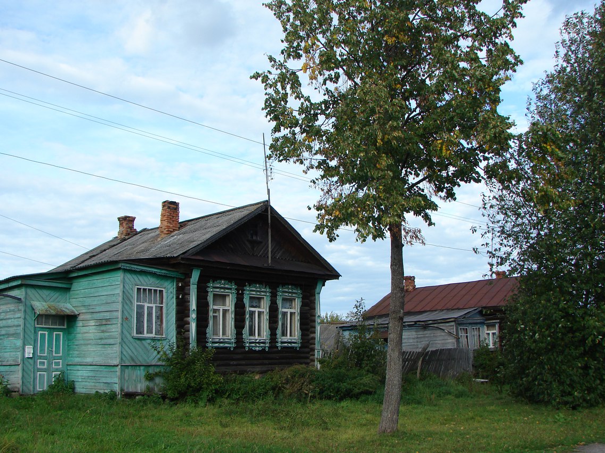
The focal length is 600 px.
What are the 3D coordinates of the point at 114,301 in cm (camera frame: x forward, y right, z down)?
(1698, -531, 211)

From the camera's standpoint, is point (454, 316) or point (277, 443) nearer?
point (277, 443)

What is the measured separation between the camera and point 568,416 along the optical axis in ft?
49.2

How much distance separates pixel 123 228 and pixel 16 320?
29.9 ft

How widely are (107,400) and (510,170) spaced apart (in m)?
11.3

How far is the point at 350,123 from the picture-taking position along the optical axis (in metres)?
11.9

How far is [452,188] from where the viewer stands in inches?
525

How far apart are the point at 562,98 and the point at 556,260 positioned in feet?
15.7

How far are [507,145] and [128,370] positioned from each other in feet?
37.5

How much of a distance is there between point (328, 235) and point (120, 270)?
23.5ft

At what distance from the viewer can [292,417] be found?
13850 millimetres

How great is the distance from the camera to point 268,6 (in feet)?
42.0

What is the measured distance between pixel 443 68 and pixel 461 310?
69.3 ft

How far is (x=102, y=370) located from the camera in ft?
54.9

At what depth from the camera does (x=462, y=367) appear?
24.9 meters

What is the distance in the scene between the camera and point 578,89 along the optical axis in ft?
56.0

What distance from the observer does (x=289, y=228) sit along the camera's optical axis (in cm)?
2159

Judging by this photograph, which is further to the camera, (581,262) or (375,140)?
(581,262)

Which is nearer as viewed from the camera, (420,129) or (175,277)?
(420,129)

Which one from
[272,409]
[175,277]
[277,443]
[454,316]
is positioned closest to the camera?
[277,443]

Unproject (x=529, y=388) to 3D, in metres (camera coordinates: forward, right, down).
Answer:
(17.68, 6.63, 4.73)

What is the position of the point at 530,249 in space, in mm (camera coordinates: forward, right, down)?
(17331, 6534, 672)

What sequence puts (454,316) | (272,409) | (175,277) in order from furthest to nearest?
(454,316)
(175,277)
(272,409)
